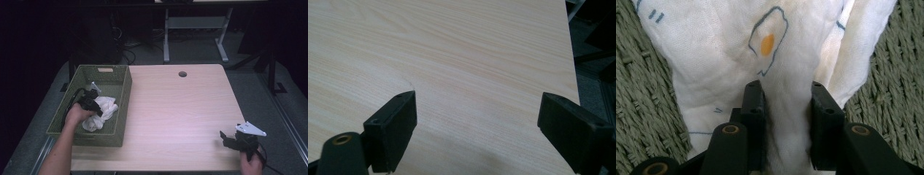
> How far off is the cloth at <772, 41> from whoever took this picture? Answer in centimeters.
~9.0 centimeters
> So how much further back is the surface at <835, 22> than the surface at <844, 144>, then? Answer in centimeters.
~2.6 centimeters
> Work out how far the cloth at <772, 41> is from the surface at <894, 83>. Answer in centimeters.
~9.2 centimeters
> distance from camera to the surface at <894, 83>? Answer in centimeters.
~13.4 centimeters
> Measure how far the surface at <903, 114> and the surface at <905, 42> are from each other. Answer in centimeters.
~4.7 centimeters
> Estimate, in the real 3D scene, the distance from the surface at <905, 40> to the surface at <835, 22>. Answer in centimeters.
~6.3 centimeters
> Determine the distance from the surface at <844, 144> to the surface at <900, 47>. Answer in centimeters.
~9.2 centimeters
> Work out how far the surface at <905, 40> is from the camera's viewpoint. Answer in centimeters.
~13.0 centimeters
